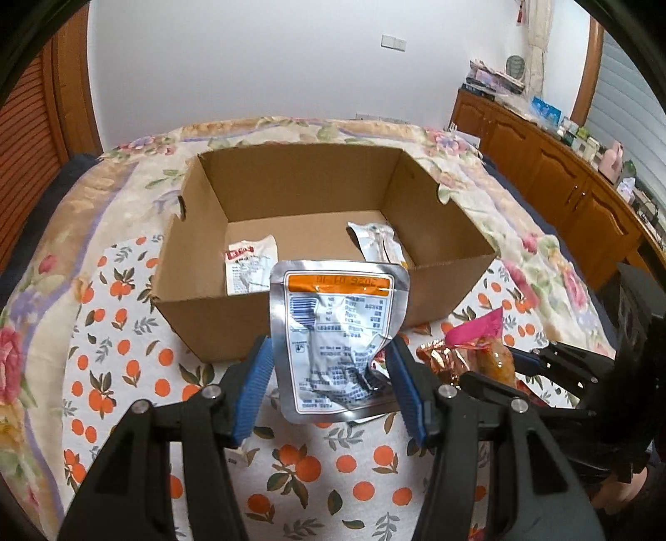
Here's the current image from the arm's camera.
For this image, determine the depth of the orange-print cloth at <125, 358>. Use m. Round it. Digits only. 0.22
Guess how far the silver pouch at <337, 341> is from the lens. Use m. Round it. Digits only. 0.11
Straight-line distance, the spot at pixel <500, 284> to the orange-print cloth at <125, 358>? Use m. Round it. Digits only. 0.56
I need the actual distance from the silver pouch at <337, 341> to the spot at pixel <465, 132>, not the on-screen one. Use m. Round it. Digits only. 1.99
